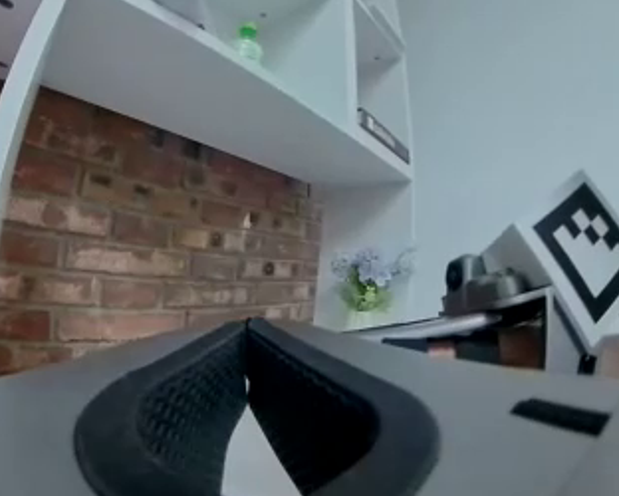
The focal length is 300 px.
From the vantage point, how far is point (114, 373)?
0.210 ft

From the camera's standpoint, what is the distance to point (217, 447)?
95 millimetres

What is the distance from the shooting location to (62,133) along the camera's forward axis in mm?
338

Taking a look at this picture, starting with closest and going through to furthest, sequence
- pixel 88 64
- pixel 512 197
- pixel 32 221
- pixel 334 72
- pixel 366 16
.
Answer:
1. pixel 88 64
2. pixel 32 221
3. pixel 334 72
4. pixel 366 16
5. pixel 512 197

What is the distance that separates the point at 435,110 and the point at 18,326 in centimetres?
119.9

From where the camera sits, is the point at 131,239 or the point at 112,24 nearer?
the point at 112,24

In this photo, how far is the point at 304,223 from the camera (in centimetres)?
85.6

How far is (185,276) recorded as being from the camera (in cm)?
55.8

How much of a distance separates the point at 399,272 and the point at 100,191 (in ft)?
1.903

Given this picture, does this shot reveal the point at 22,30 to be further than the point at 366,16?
No

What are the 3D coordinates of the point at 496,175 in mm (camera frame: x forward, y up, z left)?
(830, 186, -561)

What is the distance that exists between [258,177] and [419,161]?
0.562 m

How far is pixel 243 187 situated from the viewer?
657 millimetres

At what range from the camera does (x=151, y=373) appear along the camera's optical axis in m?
0.066

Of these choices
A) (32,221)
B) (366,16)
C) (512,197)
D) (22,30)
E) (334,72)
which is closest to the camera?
(22,30)

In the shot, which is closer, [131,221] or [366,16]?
[131,221]

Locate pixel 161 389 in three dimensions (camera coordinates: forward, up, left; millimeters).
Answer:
(64, -35, 33)

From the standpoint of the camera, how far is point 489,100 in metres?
0.831

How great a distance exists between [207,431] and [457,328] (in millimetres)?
112

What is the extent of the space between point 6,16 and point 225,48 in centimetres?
20.7

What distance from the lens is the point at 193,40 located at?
0.688 feet

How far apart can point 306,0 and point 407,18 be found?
0.751 metres

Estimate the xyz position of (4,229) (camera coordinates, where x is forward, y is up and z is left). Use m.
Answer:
(0.294, 0.001, 0.426)
